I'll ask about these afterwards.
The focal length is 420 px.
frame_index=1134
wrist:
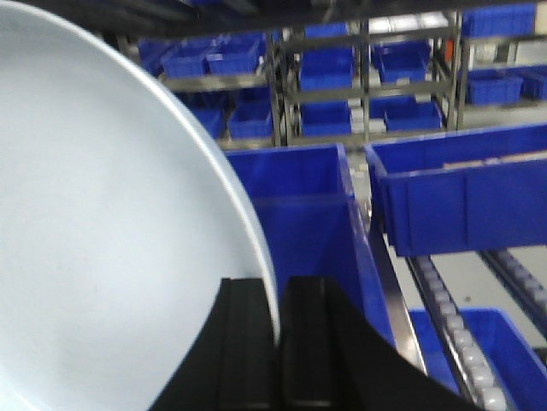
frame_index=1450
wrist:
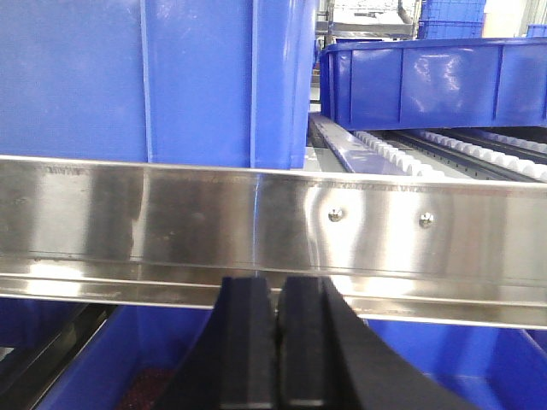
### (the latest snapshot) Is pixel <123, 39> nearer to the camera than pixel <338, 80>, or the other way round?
pixel <123, 39>

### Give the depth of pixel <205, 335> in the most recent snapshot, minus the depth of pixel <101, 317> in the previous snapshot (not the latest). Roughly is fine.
-78mm

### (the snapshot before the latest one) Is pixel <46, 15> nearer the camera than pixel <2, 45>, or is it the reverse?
pixel <46, 15>

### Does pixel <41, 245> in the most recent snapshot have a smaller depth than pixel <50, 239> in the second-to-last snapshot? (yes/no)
no

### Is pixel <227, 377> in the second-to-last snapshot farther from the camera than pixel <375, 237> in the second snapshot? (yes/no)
no

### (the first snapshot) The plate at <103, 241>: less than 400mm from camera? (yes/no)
yes

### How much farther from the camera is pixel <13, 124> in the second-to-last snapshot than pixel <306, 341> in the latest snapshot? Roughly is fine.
77mm

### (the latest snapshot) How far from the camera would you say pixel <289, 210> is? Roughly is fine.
269mm

